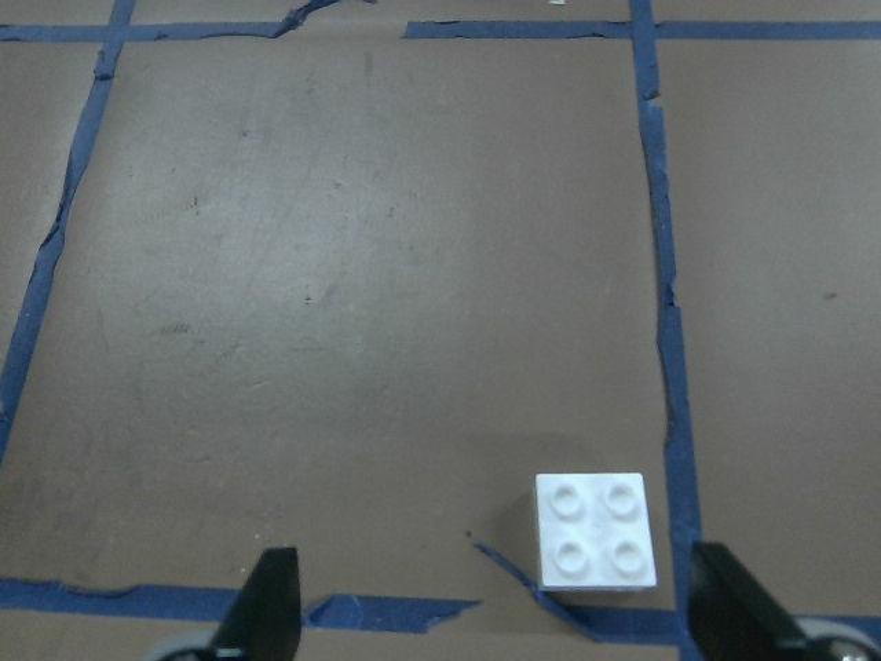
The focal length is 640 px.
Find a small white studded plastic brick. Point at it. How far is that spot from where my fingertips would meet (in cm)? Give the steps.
Where the fingertips would meet: pixel (490, 561), depth ≈ 16.0 cm
Small white studded plastic brick: pixel (595, 536), depth ≈ 18.3 cm
Ahead = object depth − fingertip depth = 18.3 − 16.0 = 2.3 cm
Right of the fingertips ≈ 3.2 cm
Down from the fingertips ≈ 0.1 cm
Straight-line distance = √(ahead² + right² + down²) = √(2.3² + 3.2² + 0.1²) = 3.9 cm
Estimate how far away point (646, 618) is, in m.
0.196
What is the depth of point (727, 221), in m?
0.244
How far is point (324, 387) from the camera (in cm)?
22.8
